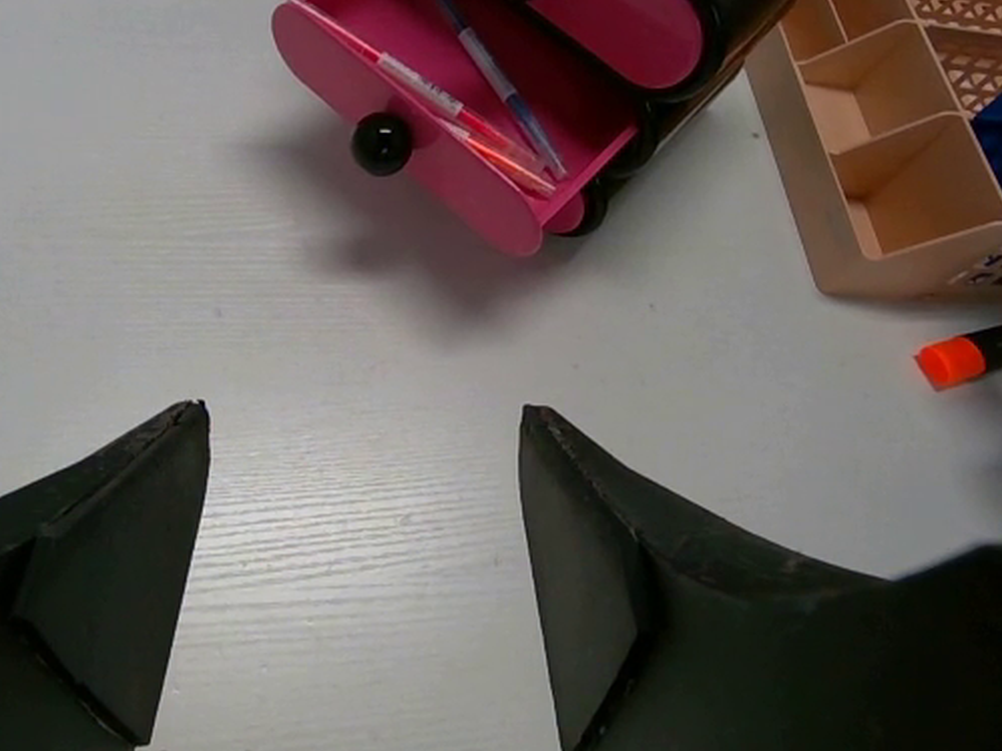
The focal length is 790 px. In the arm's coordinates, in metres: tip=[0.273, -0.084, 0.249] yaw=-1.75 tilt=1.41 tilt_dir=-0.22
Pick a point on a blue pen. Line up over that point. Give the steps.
Blue pen: at (494, 75)
Going straight down, the gripper lands at: (258, 628)
Error right in the image ≈ 0.097 m
Error up in the image ≈ 0.270 m
Image right, in the arm's axes = (cos(yaw), sin(yaw)) = (cos(-1.75), sin(-1.75)) = (-0.178, -0.984)
Image up, in the arm's axes = (-sin(yaw), cos(yaw)) = (0.984, -0.178)
Move = error right · image right + error up · image up = 0.097 · (-0.178, -0.984) + 0.270 · (0.984, -0.178) = (0.248, -0.144) m
Goal = tip + move = (0.273, -0.084) + (0.248, -0.144) = (0.521, -0.228) m
Length of the move = √(0.248² + (-0.144)²) = 0.287 m
Lined up before the move (within 0.02 m)? 0.287 ≥ 0.02, so no
